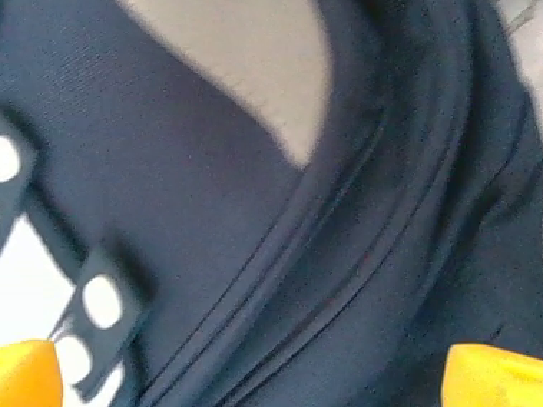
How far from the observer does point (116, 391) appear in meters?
0.170

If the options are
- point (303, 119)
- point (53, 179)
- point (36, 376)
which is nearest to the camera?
point (36, 376)

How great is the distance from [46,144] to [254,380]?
0.304 ft

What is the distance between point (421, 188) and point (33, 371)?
8.2 centimetres

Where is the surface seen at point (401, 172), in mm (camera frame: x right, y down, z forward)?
(28, -7, 122)

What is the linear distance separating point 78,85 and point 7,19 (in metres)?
0.035

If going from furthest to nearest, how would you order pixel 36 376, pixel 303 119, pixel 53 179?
pixel 53 179, pixel 303 119, pixel 36 376

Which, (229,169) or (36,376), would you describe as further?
(229,169)

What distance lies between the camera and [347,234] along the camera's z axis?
0.130 meters

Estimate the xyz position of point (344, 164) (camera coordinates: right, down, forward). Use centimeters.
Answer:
(1.6, -0.9, 12.2)

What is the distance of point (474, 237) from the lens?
129mm

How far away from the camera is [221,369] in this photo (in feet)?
0.503

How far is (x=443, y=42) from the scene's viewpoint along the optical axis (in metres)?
0.114

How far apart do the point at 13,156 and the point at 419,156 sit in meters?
0.127

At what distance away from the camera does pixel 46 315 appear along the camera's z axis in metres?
0.185

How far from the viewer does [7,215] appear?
7.28 inches

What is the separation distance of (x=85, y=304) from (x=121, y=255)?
0.072 ft

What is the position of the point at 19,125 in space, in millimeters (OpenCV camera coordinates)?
(-80, -25, 174)

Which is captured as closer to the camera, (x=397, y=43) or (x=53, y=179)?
(x=397, y=43)

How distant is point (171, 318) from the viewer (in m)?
0.155

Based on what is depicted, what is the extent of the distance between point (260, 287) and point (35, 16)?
0.334 feet

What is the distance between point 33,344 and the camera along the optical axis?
0.288 feet

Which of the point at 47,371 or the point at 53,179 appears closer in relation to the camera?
the point at 47,371
